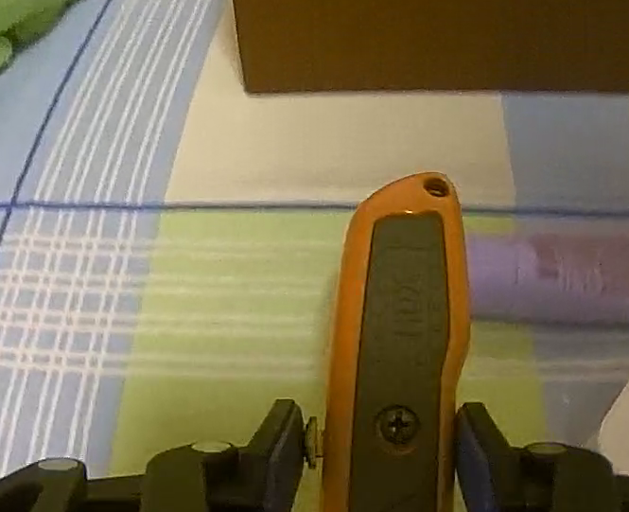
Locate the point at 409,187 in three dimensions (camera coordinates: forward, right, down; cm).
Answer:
(17.7, 2.4, -1.7)

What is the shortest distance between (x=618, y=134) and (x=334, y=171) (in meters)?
0.135

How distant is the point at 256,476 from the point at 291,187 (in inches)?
7.73

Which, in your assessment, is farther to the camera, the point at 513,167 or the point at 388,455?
the point at 513,167

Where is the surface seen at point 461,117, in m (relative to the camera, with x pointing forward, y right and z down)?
(0.314, 0.066, -0.063)

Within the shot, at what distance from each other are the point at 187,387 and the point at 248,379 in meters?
0.022

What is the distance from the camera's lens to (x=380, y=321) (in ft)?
0.516

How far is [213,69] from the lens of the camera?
0.340 metres

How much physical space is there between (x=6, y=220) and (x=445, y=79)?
0.209 metres

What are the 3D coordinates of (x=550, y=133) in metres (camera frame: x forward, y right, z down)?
(0.307, 0.107, -0.056)

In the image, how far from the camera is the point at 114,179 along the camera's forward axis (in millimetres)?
301

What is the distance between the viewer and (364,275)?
0.164 meters

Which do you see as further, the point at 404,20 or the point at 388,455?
the point at 404,20

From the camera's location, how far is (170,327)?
0.844 ft

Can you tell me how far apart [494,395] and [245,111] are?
17.2 centimetres

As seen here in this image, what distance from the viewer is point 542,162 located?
0.297 meters

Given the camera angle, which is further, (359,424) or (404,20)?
(404,20)

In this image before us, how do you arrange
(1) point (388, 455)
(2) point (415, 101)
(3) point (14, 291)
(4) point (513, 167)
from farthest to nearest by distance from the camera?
1. (2) point (415, 101)
2. (4) point (513, 167)
3. (3) point (14, 291)
4. (1) point (388, 455)

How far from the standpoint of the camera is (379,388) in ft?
0.486

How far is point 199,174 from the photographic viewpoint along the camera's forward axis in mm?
300

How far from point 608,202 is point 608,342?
0.070 m

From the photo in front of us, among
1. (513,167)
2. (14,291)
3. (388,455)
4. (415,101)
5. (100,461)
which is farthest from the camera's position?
(415,101)

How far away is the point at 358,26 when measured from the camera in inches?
11.46
